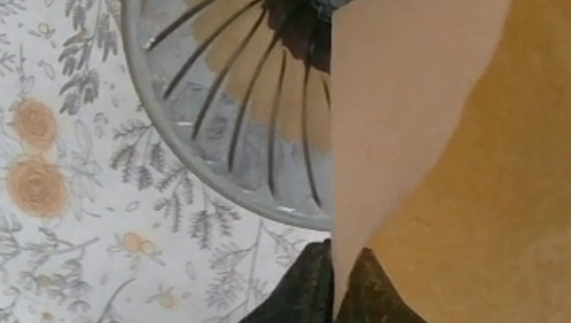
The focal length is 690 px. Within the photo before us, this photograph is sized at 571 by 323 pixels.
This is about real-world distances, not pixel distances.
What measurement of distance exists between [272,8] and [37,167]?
0.247 m

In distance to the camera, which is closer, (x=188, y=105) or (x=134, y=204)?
(x=188, y=105)

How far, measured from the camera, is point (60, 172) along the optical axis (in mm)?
419

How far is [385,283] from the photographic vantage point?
114 millimetres

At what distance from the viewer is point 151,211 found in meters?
0.412

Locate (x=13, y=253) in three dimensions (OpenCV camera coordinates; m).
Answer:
(-0.170, 0.058, 0.450)

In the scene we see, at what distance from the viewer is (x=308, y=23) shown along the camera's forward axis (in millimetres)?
239

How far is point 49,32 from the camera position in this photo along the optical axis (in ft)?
1.275

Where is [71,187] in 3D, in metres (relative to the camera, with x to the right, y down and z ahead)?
(-0.125, 0.015, 0.421)

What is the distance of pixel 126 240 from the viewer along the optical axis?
1.390 ft

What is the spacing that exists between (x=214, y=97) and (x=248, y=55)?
0.066 ft

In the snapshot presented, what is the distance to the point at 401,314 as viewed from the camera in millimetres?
99

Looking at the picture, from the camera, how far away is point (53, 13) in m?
0.384

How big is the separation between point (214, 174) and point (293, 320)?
10.5 centimetres

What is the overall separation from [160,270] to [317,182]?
0.244m

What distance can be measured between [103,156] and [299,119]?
0.219 m

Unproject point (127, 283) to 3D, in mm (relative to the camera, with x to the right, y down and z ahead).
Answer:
(-96, 75, 435)

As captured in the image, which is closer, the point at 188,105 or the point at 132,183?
the point at 188,105

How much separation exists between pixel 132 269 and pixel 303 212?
0.254 m

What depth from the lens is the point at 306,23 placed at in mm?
239
